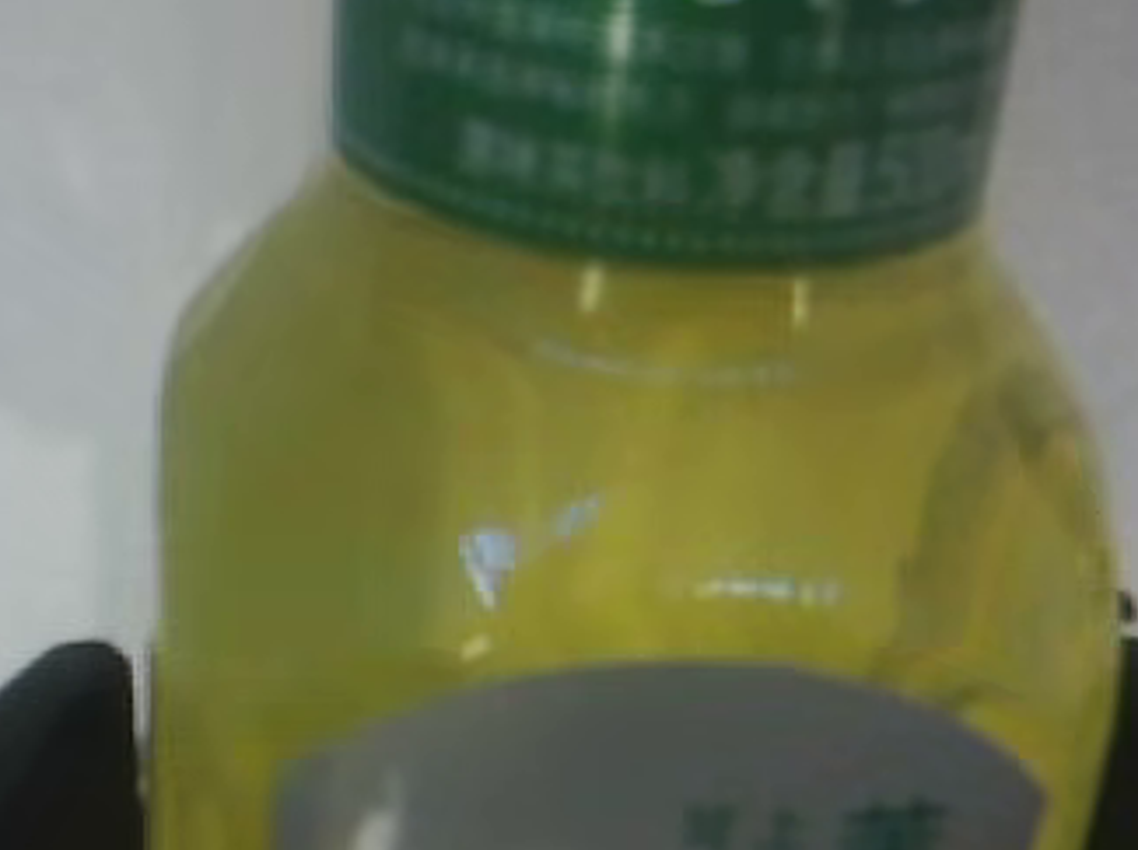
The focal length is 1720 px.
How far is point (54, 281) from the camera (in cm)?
14.2
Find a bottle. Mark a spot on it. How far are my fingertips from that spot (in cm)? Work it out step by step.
Where the fingertips would meet: at (605, 761), depth ≈ 12.0 cm
Bottle: at (635, 680), depth ≈ 8.7 cm
Ahead = object depth - fingertip depth = 8.7 - 12.0 = -3.3 cm
Right of the fingertips ≈ 0.1 cm
Down from the fingertips ≈ -1.3 cm
Distance = √(ahead² + right² + down²) = √((-3.3)² + 0.1² + (-1.3)²) = 3.5 cm
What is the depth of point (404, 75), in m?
0.092
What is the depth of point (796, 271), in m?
0.088
